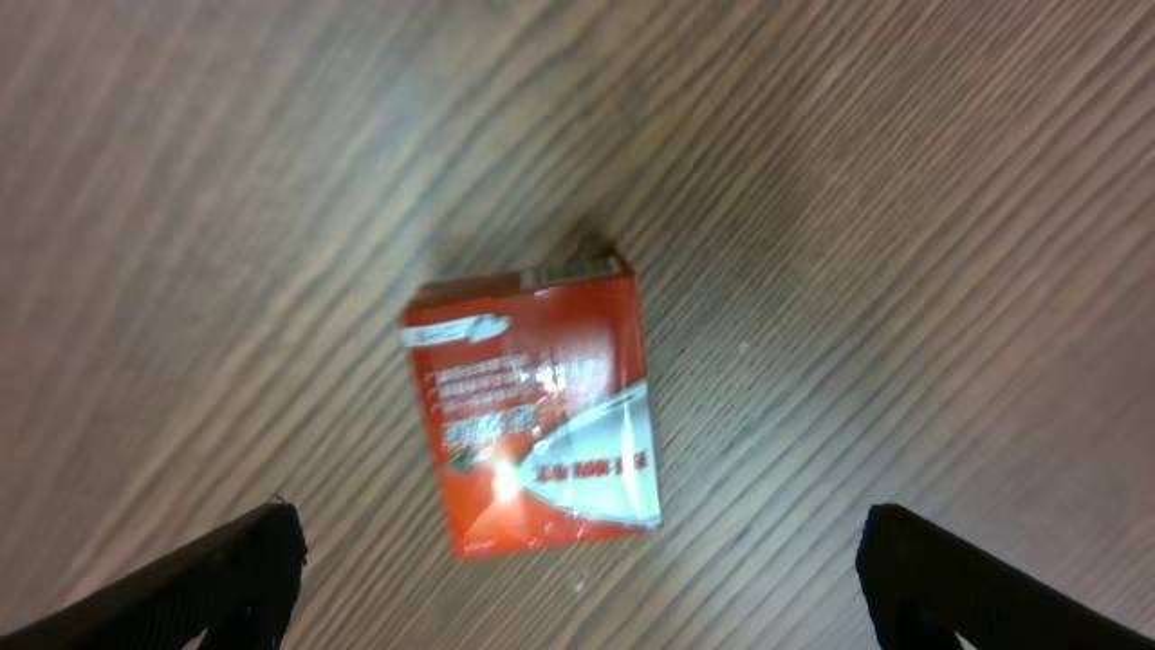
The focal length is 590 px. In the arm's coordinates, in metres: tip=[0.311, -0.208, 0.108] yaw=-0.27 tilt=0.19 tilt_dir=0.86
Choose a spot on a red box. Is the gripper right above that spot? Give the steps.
Red box: pixel (524, 340)
Spot straight below the gripper: (550, 364)
Gap right in the image ≈ -0.008 m
Gap up in the image ≈ 0.008 m
Image right, in the arm's axes = (cos(yaw), sin(yaw)) = (cos(-0.27), sin(-0.27)) = (0.964, -0.267)
Image up, in the arm's axes = (-sin(yaw), cos(yaw)) = (0.267, 0.964)
Move = gap right · image right + gap up · image up = -0.008 · (0.964, -0.267) + 0.008 · (0.267, 0.964) = (-0.006, 0.010) m
Goal = tip + move = (0.311, -0.208) + (-0.006, 0.010) = (0.305, -0.198) m
Length of the move = √((-0.006)² + 0.010²) = 0.012 m
Lined up (within 0.02 m)? 0.012 < 0.02, so yes
